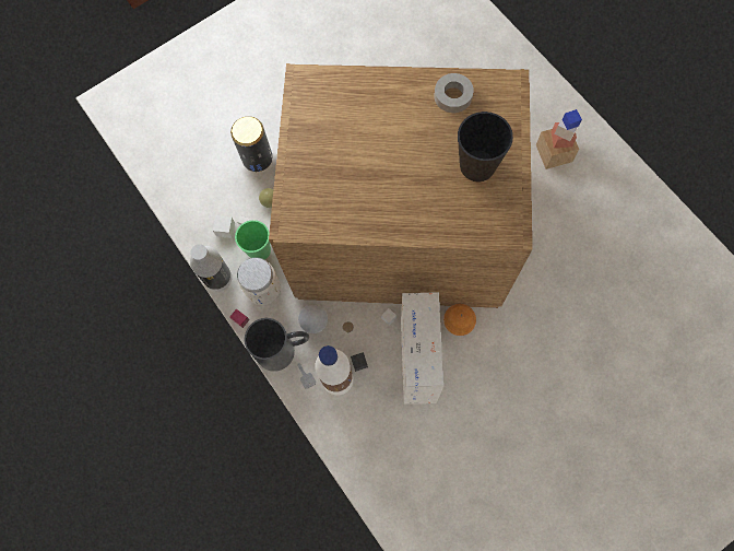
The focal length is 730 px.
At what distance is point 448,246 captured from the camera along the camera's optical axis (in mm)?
1122

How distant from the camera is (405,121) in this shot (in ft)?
3.909

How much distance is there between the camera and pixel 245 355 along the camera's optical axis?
2174 millimetres

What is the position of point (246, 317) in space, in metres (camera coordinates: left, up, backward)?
(0.235, -0.082, -1.411)

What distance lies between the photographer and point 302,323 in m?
1.382

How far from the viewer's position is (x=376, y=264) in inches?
47.63

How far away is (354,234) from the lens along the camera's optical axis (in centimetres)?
113.3

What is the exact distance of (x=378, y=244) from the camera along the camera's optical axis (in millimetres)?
1127

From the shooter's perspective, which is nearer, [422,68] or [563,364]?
[422,68]

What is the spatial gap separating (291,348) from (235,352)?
2.822ft

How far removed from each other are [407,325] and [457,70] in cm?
43.3

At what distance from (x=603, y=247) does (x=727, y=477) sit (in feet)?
1.559

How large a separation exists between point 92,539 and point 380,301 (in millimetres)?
1213

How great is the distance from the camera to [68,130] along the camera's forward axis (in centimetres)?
243.1

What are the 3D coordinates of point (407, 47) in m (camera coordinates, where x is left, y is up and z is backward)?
(-0.091, 0.506, -1.615)

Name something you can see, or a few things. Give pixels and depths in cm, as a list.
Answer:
- cup (253, 238): 147.0 cm
- mug (270, 342): 141.4 cm
- ball (312, 318): 137.2 cm

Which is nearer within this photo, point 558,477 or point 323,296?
point 558,477

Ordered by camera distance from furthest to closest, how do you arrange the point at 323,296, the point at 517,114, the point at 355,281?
1. the point at 323,296
2. the point at 355,281
3. the point at 517,114
